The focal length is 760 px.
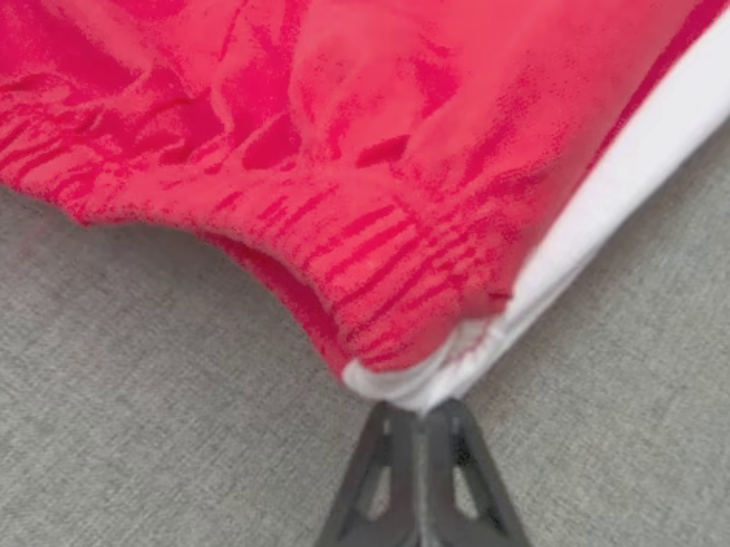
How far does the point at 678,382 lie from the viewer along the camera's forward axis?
17.5 cm

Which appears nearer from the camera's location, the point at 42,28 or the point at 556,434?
the point at 556,434

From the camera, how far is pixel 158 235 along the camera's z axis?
18.7cm

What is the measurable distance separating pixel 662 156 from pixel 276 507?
103mm

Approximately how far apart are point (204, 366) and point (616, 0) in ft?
0.371

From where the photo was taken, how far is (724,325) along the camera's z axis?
0.184m

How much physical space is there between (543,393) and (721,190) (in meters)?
0.082

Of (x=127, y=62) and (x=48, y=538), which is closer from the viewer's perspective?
(x=48, y=538)

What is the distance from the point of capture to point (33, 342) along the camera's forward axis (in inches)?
6.76

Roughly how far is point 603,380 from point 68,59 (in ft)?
0.483

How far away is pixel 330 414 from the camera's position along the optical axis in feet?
0.542

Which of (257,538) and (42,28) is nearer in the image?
(257,538)

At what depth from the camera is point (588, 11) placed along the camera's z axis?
0.147 metres

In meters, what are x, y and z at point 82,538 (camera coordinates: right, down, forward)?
(-0.056, 0.052, 0.150)

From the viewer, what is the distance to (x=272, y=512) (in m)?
0.155

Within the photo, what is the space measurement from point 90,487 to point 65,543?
0.012 metres

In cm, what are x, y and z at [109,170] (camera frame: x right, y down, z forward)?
(-5.3, -2.1, 16.7)

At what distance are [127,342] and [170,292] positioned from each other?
15mm

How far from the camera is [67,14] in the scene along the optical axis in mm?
195

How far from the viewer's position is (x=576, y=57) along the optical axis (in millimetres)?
142

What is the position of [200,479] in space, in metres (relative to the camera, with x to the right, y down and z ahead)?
(-0.034, 0.043, 0.157)
